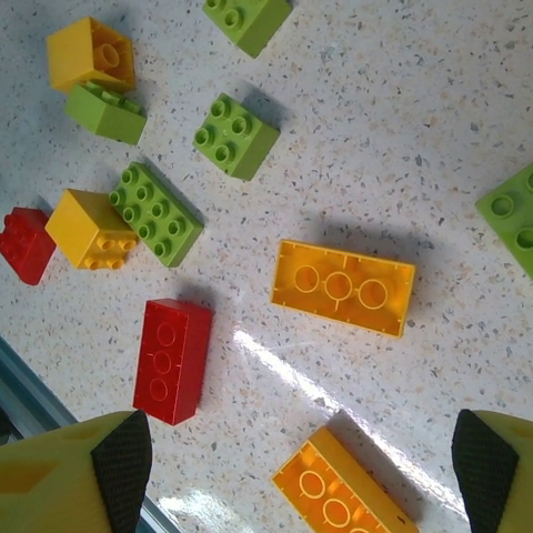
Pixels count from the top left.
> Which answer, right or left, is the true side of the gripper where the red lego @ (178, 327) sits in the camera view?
left
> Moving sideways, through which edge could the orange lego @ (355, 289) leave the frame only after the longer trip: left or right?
left
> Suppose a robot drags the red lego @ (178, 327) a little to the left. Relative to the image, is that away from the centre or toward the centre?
away from the centre
